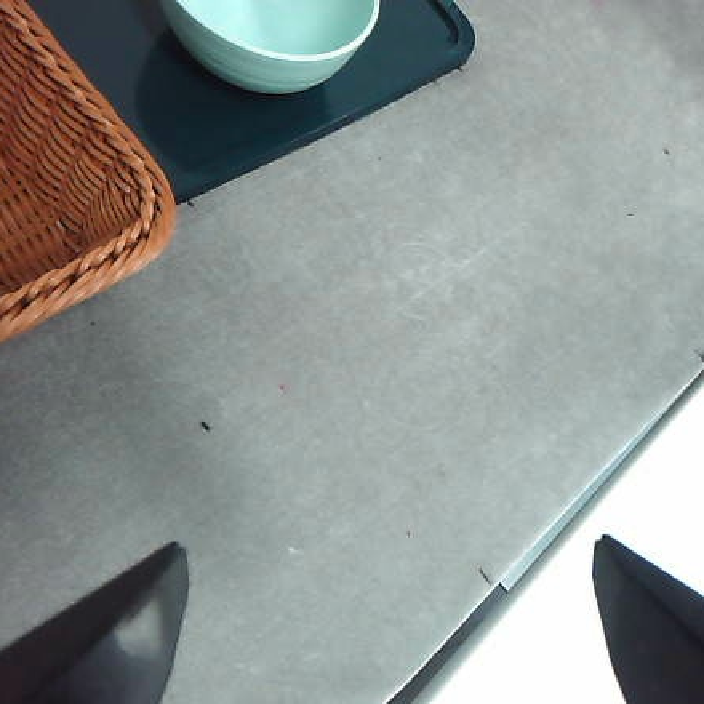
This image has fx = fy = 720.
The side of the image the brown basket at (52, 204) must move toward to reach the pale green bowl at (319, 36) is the right.
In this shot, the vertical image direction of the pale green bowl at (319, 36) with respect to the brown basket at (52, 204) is up.
